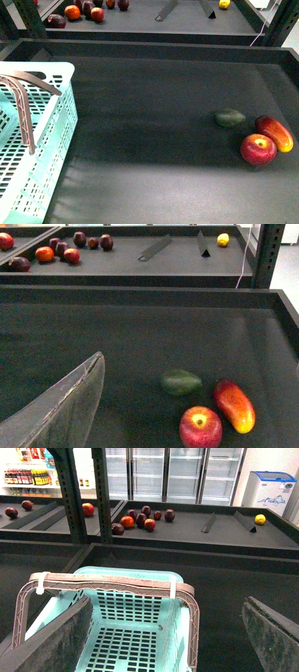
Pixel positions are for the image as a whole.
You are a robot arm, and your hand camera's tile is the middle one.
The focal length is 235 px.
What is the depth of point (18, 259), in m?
1.088
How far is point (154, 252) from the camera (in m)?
1.294
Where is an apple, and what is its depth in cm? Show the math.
Location: (200, 428)
Edge pixels: (179, 426), (221, 426)
Span in the image = 221 - 179 = 42 px
Actual span ≈ 7.7 cm
Distance = focal length * actual span / span in the image = 235 * 7.7 / 42 = 43.1 cm
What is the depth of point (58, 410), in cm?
6.8
